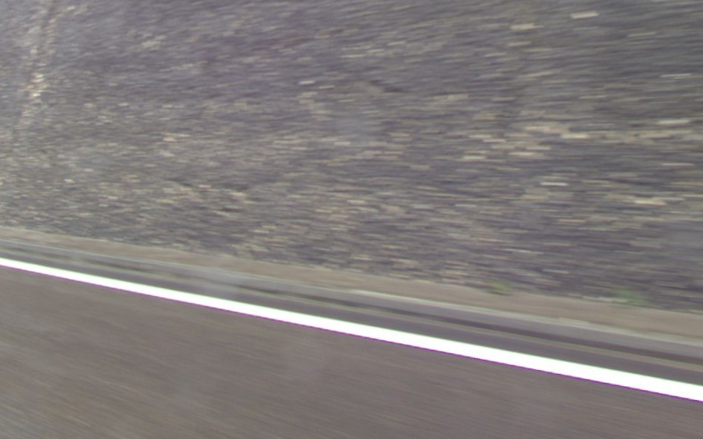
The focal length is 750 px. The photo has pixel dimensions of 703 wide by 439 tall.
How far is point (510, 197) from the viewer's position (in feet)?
23.6

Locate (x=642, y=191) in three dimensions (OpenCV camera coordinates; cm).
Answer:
(243, -25, 655)

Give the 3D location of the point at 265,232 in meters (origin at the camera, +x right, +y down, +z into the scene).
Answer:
(-1.04, 0.14, 8.92)

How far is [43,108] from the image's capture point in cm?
1261

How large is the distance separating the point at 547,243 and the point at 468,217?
2.70ft

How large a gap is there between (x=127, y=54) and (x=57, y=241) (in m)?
3.04

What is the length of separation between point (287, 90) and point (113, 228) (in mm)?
3509

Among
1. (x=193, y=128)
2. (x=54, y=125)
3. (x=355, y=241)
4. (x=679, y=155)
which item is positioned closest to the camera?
(x=679, y=155)

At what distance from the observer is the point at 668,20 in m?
6.64

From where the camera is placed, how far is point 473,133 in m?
7.46

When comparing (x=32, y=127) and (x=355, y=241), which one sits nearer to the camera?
(x=355, y=241)

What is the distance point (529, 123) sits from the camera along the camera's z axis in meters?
7.20

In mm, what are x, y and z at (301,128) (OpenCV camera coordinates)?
(-618, -1073, 8923)

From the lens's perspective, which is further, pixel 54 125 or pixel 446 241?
pixel 54 125

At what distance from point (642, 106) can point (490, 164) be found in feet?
4.76

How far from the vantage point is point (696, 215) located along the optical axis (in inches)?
245

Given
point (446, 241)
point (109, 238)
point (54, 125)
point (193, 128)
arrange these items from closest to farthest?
point (446, 241), point (193, 128), point (109, 238), point (54, 125)

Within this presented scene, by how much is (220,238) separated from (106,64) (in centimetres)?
426

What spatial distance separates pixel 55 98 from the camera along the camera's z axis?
12.5 metres

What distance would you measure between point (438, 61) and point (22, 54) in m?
9.44

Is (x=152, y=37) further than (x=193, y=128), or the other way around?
(x=152, y=37)

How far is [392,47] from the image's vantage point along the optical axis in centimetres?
826

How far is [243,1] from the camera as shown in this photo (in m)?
9.92
